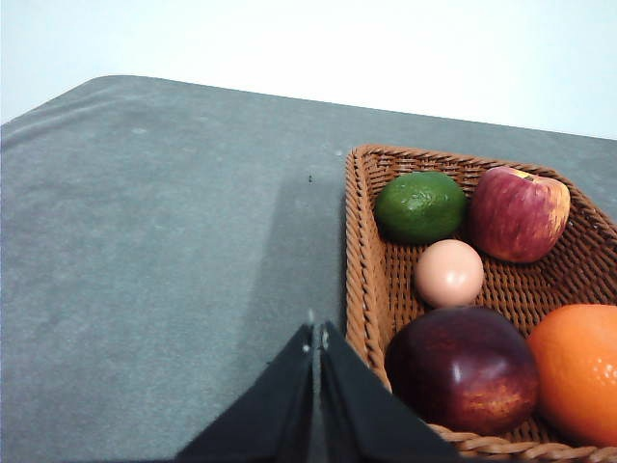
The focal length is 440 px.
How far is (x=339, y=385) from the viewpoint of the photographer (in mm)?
91

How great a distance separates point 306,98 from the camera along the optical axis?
72.1 cm

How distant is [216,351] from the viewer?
26.3cm

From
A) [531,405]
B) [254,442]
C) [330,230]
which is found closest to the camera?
[254,442]

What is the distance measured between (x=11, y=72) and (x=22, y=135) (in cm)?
34.4

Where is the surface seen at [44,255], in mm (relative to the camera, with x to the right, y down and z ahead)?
(-199, 17, 317)

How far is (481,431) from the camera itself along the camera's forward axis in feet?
0.621

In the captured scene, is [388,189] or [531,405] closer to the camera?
[531,405]

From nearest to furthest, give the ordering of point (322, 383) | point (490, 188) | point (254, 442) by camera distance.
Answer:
point (254, 442)
point (322, 383)
point (490, 188)

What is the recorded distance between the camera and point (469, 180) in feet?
1.322

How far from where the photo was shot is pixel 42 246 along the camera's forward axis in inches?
12.82

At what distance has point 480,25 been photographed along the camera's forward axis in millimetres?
645

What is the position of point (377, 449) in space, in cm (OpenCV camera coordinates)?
(0.9, 3.5, 7.0)

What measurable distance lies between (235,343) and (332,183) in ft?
0.794

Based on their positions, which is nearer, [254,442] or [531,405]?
[254,442]

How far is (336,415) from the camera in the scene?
0.286 ft

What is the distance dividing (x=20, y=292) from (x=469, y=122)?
655 millimetres

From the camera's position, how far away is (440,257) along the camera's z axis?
293 mm

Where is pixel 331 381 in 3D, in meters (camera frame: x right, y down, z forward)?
(0.002, 0.033, 0.095)

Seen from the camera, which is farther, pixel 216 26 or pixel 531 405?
pixel 216 26

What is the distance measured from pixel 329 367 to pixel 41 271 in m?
0.281

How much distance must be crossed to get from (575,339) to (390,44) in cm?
56.3

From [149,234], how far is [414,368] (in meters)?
0.244
